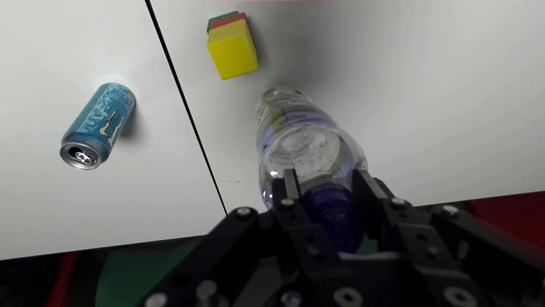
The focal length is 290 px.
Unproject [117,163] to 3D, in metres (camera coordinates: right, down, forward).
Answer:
(-0.344, 0.024, 0.664)

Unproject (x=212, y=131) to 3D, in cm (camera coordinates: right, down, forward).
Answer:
(-11.8, -4.5, 61.8)

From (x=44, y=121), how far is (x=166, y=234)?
44.7 centimetres

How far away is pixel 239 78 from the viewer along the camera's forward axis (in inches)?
21.19

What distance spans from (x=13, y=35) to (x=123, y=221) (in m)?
0.52

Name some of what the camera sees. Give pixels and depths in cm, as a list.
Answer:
- built tower [233,53]: 35.2 cm
- blue drink can [100,121]: 44.5 cm

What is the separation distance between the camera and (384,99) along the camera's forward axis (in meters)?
0.59

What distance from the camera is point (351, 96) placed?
0.58 metres

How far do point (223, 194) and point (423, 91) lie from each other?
0.52 m

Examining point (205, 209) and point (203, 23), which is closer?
point (203, 23)

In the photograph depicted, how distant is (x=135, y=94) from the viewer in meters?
0.55

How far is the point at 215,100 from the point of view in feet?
1.86

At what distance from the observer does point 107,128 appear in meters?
0.45

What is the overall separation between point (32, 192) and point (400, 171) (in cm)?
91.2

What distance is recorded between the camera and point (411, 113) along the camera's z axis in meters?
0.62

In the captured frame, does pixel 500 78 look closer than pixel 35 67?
No

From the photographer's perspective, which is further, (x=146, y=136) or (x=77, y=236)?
(x=77, y=236)

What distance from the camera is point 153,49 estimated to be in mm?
492
